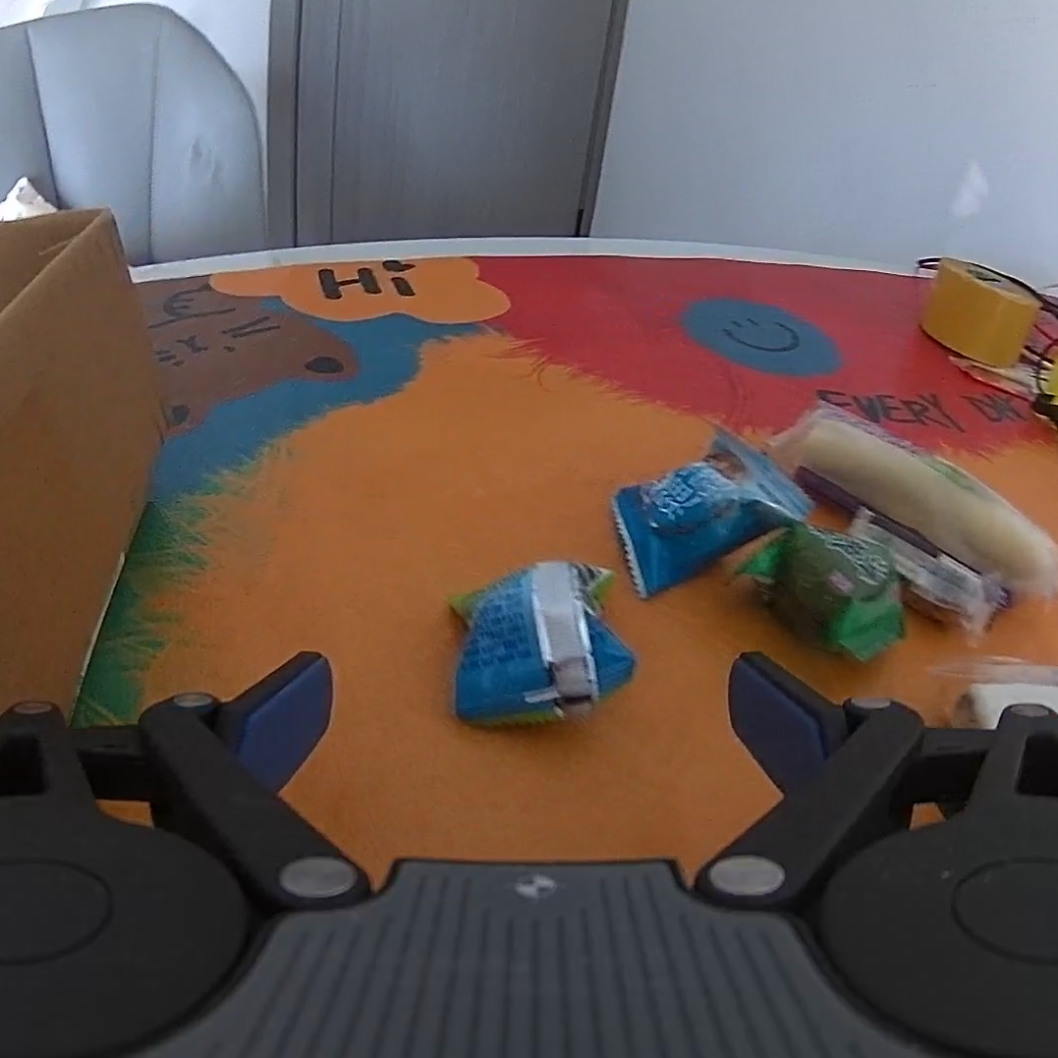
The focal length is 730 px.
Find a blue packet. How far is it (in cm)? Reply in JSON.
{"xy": [539, 651], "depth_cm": 17.8}
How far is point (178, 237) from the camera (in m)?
0.74
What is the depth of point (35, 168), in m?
0.61
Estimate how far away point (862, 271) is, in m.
0.53
